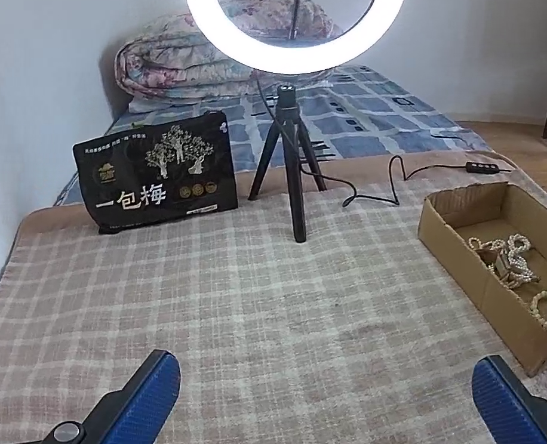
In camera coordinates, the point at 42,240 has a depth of 53.8 centimetres.
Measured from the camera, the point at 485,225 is 47.8 centimetres away.
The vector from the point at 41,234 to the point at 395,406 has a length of 59.6 centimetres.
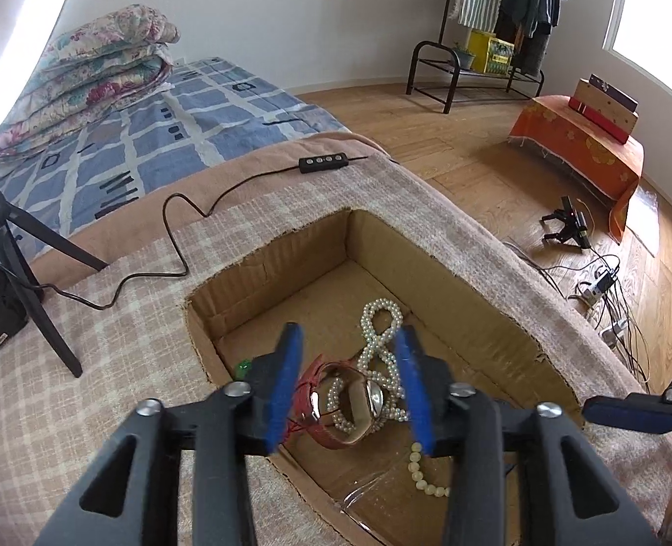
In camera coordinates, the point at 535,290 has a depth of 27.9 centimetres.
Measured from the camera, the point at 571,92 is 169.7 centimetres away.
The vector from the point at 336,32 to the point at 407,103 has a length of 58.3 centimetres.
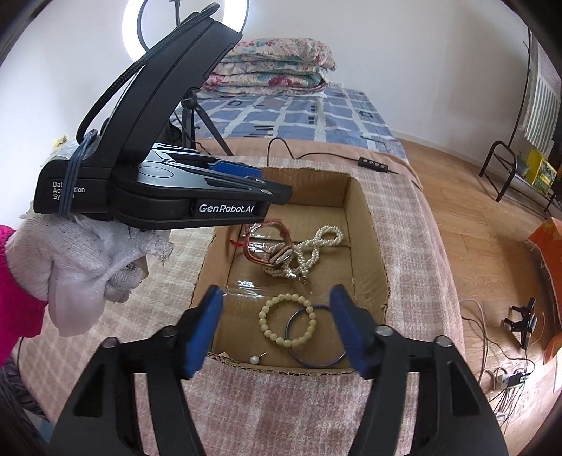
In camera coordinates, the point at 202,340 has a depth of 8.2 centimetres.
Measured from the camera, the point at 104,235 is 8.4 centimetres away.
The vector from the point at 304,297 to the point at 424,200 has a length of 34.2 centimetres.
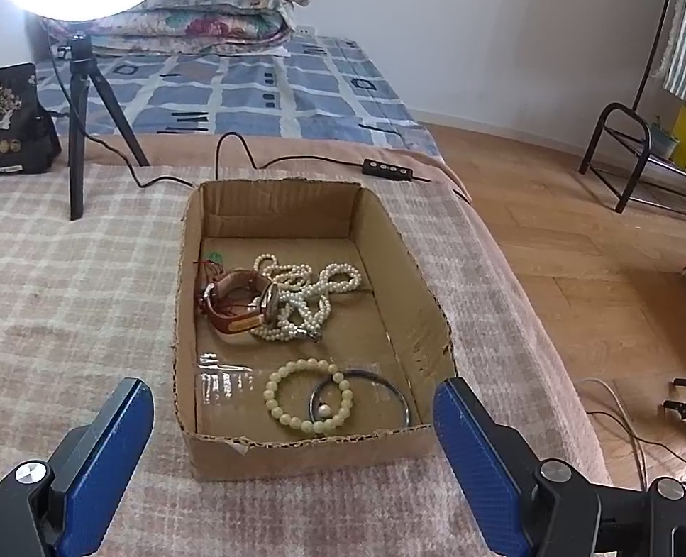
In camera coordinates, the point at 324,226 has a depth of 43.9 centimetres.
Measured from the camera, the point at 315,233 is 43.9 centimetres away.
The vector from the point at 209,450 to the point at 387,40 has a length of 167.6 centimetres.
